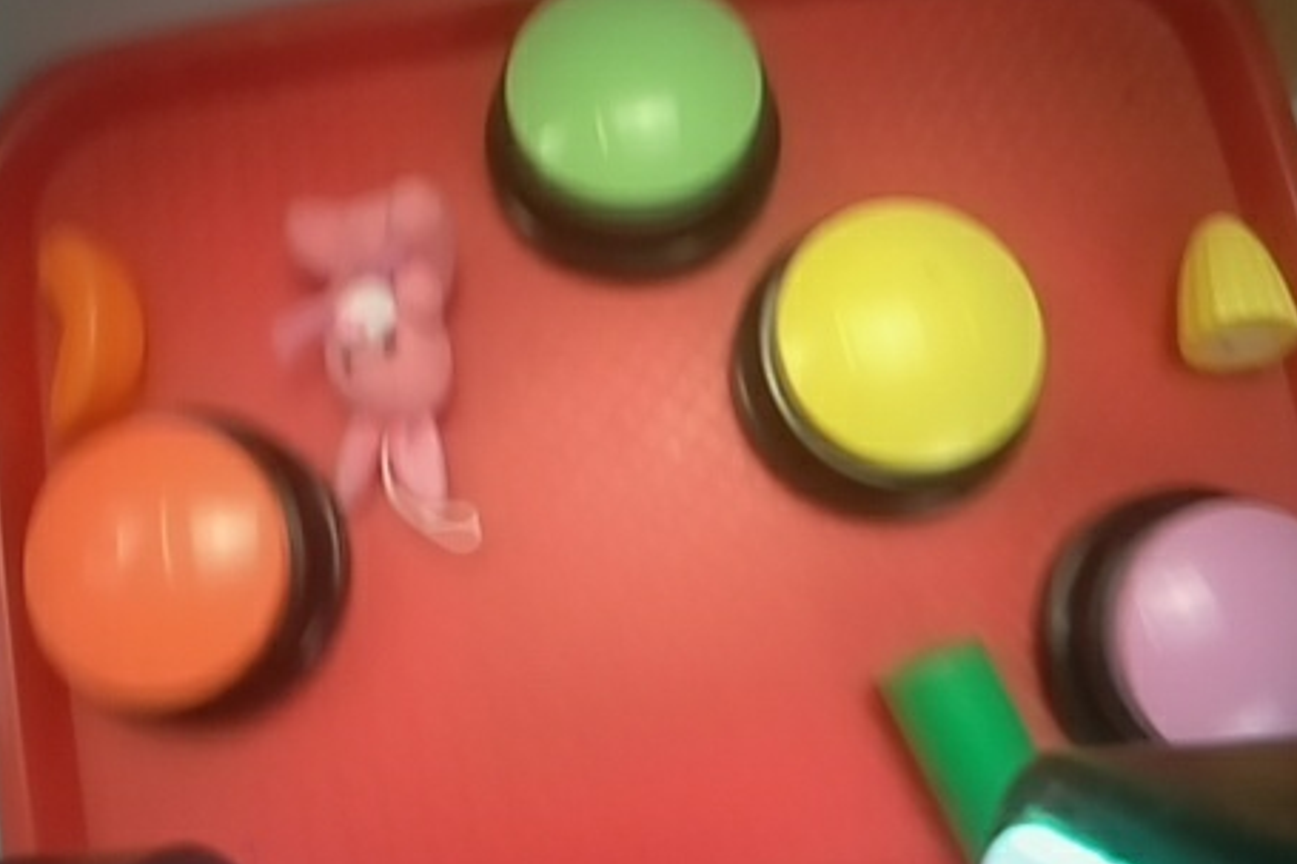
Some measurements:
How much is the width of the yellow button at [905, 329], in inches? 2.9 in.
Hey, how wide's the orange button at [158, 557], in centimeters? 7.0 cm.
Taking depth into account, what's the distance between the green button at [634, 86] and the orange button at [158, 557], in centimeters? 17.5 cm.
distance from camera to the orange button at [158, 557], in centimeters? 23.7 cm.
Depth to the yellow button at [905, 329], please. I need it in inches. 9.4 in.
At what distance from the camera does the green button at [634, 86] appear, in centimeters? 24.7 cm.
